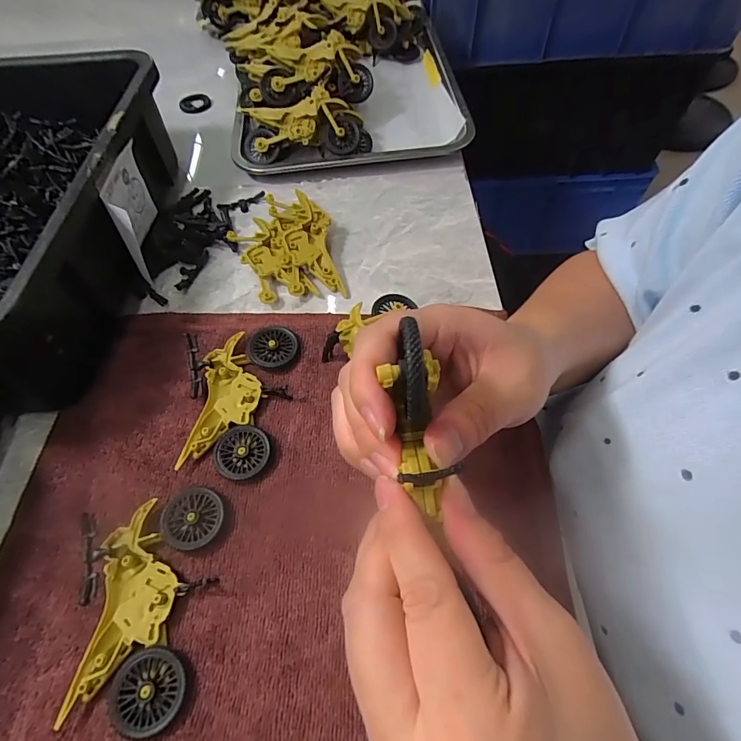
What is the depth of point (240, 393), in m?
0.29
